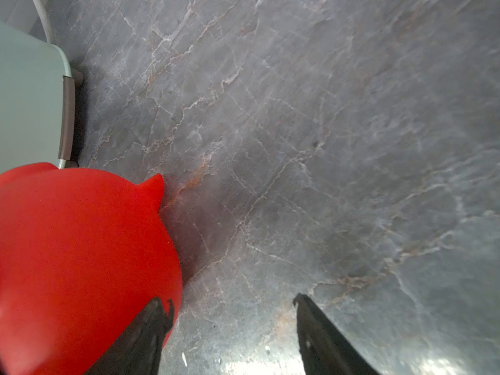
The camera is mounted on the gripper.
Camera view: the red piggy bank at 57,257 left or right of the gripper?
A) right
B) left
B) left
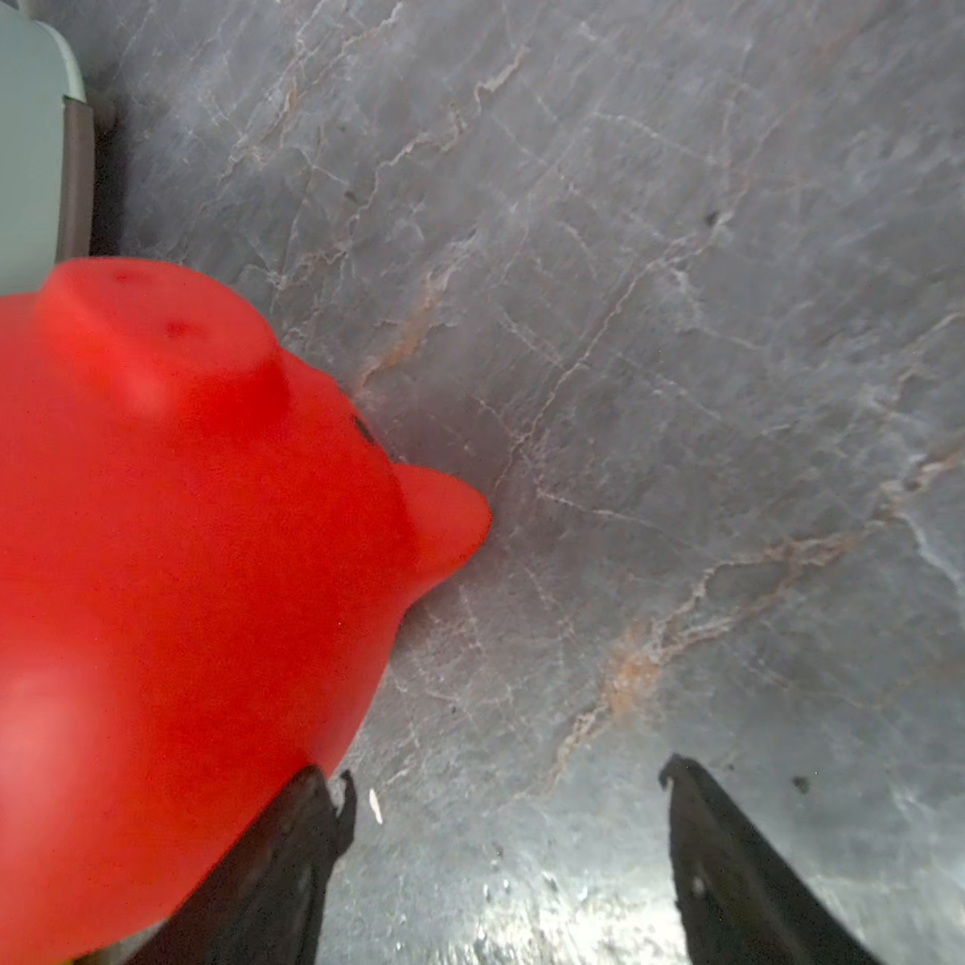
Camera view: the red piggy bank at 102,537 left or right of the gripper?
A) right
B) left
B) left
